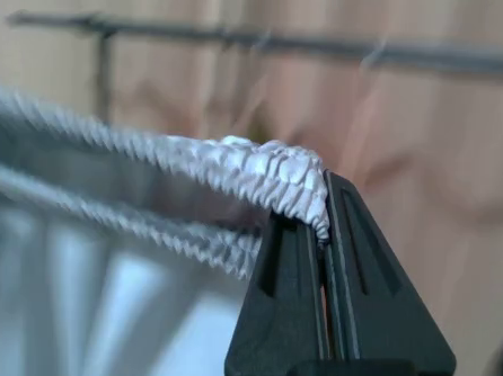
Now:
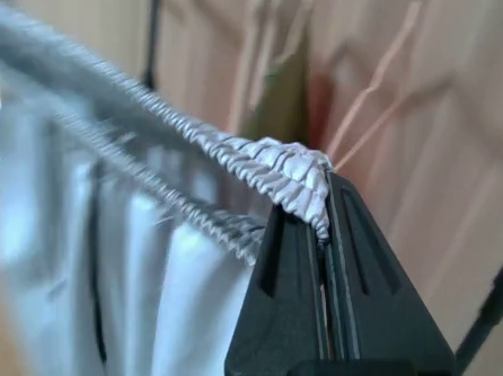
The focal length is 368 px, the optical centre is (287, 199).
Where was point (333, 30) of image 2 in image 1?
[285, 119]
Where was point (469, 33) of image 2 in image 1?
[417, 113]
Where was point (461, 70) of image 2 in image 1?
[416, 147]
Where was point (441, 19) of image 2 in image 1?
[389, 102]
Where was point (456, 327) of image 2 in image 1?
out of view
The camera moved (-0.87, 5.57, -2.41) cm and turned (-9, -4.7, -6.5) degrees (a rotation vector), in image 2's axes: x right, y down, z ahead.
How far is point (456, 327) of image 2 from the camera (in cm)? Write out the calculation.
In image 1: out of view, so can't triangulate
Depth by eye ≈ 71.7 cm
